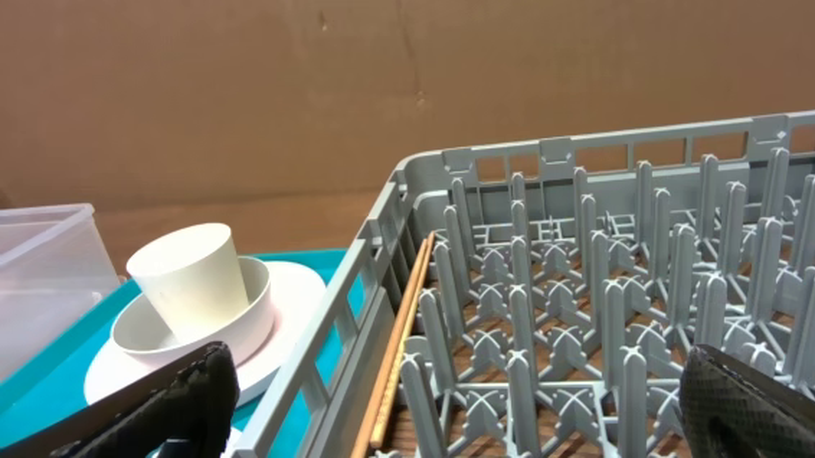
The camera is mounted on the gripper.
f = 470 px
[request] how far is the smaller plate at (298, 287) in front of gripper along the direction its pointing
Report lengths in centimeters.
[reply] 28.0 cm forward.
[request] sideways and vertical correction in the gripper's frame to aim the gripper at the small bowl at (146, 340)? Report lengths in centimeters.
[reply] The in-plane displacement from the gripper axis to the small bowl at (146, 340) amounts to 25.0 cm left and 18.7 cm down.
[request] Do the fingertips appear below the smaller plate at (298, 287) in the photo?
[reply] Yes.
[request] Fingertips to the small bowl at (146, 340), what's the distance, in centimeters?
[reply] I'd put it at 38.0 cm.
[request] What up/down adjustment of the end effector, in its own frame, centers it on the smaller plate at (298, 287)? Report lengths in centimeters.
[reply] It's 18.1 cm down.
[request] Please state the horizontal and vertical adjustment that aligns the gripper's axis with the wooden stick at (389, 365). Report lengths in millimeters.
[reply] Move the gripper 47 mm left and 164 mm down.
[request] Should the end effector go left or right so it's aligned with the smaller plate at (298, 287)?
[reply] Confirmed: left.
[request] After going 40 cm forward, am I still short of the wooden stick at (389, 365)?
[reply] No.
